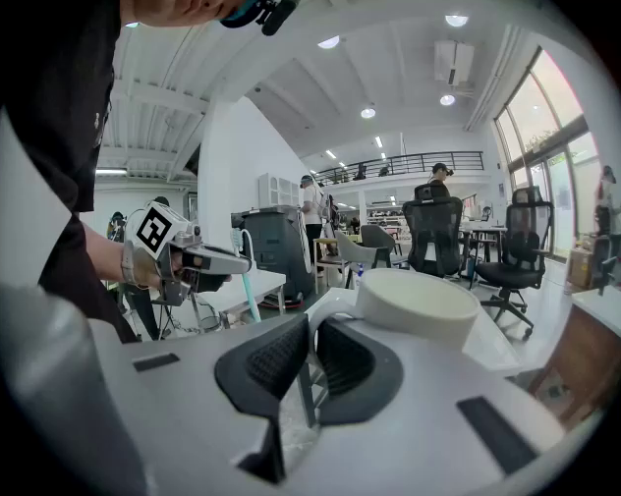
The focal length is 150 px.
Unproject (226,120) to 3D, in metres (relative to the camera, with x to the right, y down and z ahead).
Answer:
(-0.932, -1.395, 1.187)

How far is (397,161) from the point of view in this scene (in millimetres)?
4626

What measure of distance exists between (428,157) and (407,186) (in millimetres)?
1330

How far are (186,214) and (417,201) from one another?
3.856 meters

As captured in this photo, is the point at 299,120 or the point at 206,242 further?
the point at 299,120

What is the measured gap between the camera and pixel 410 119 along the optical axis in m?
3.587

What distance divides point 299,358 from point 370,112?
6275 millimetres

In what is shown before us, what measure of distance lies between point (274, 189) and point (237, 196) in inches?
29.51

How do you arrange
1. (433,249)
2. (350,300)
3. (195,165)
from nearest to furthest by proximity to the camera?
(350,300) < (433,249) < (195,165)

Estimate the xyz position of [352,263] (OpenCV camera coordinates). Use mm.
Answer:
(385, 147, 1336)

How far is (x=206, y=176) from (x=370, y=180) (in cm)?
560.0

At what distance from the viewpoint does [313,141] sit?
5565 millimetres

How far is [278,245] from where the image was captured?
4.588 ft

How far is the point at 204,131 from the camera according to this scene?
1.145 m

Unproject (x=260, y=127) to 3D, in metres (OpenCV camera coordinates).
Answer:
(-1.093, -2.622, 2.591)

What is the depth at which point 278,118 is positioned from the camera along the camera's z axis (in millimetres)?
4024

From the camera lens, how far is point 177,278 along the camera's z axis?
192 mm

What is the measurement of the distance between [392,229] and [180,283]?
5487mm

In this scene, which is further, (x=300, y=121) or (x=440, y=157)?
(x=300, y=121)

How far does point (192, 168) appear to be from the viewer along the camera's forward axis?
8.457 ft

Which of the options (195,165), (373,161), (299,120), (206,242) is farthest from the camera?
(373,161)

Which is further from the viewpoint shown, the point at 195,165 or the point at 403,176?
the point at 403,176

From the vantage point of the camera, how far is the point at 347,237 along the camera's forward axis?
1.166 m
